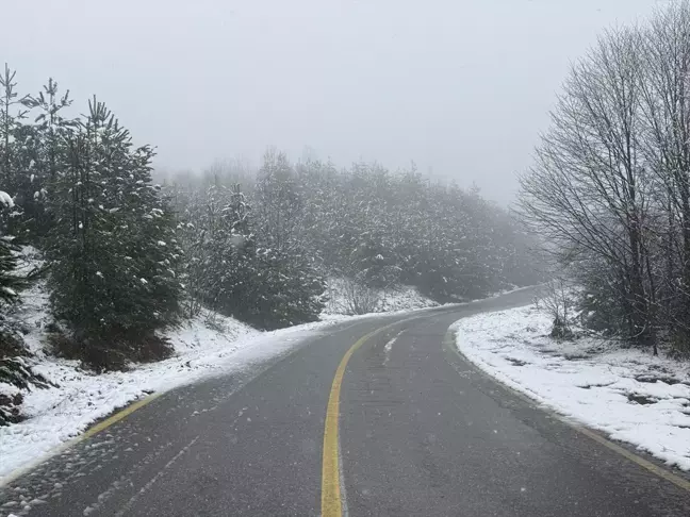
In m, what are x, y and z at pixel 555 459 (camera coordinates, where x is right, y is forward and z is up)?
(2.04, 4.82, -1.95)

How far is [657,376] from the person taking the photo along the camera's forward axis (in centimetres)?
905

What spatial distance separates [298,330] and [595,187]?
13.2 metres

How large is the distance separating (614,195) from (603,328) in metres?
4.54

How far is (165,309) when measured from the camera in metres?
14.8

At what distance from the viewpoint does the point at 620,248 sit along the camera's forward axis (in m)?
11.5

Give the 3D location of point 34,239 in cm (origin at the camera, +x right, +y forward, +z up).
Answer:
(-944, 1508, 57)

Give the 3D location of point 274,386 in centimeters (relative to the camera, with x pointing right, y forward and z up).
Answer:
(-118, 824, -213)

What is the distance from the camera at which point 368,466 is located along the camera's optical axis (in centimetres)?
450

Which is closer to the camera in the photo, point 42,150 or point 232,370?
point 232,370

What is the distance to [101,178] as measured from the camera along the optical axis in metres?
13.5

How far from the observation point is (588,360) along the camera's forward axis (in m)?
11.3

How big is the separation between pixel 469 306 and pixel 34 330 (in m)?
38.2

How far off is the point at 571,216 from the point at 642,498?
9075mm

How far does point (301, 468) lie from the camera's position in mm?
4410

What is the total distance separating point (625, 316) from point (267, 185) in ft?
129

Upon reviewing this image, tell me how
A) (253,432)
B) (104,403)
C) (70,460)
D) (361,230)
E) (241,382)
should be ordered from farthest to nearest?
(361,230)
(241,382)
(104,403)
(253,432)
(70,460)

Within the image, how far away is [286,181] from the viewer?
52438mm

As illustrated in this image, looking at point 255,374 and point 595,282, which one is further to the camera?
point 595,282

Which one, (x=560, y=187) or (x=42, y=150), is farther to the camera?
(x=42, y=150)

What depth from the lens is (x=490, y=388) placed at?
8305 mm

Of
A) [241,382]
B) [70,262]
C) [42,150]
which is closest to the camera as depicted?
[241,382]

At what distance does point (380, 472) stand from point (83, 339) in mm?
8717
